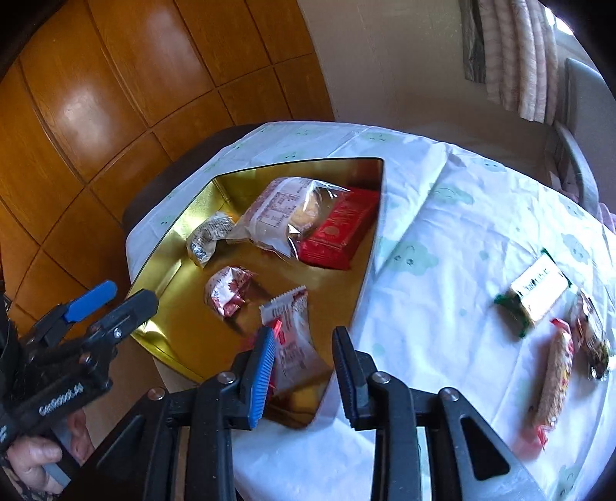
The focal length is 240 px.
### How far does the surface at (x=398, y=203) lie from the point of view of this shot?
10.5 in

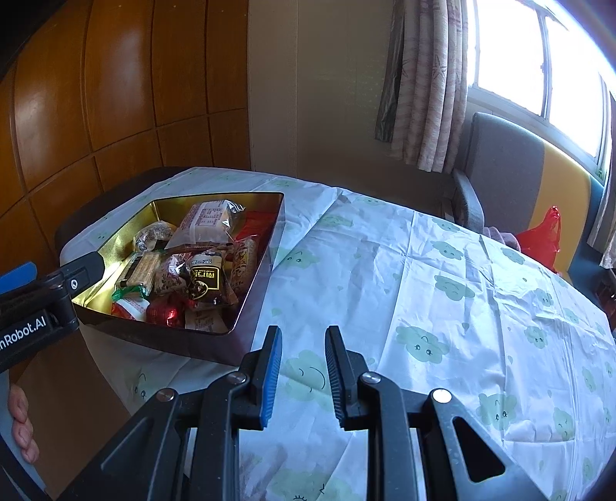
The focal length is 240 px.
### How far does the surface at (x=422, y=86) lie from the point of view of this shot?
27.5 in

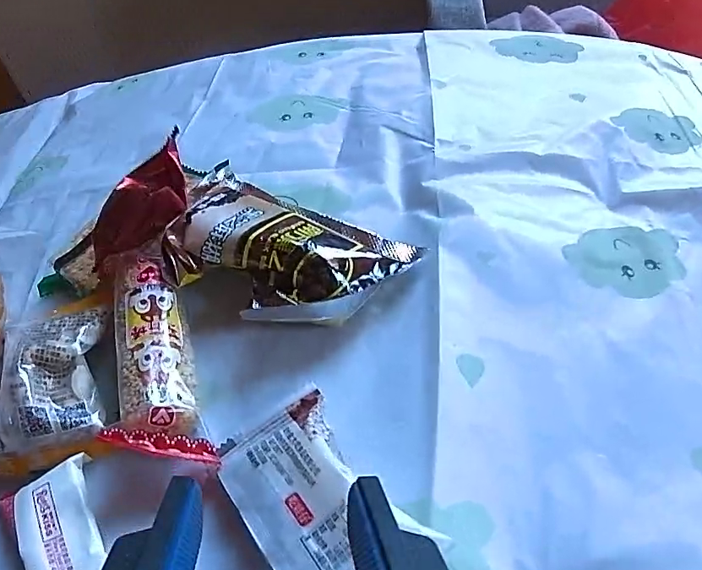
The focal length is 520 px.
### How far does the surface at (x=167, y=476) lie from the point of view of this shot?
6.9 in

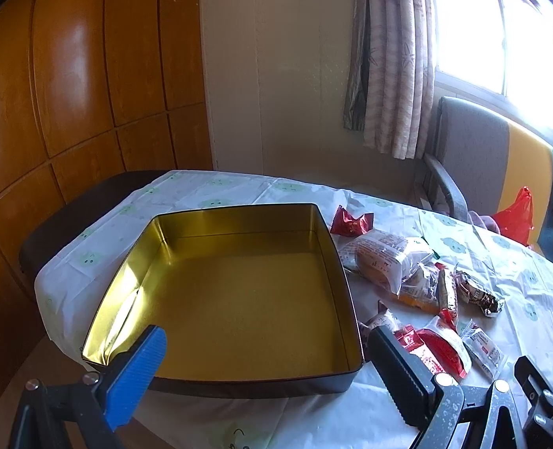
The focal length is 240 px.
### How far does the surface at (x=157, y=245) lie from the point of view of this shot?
15.1 in

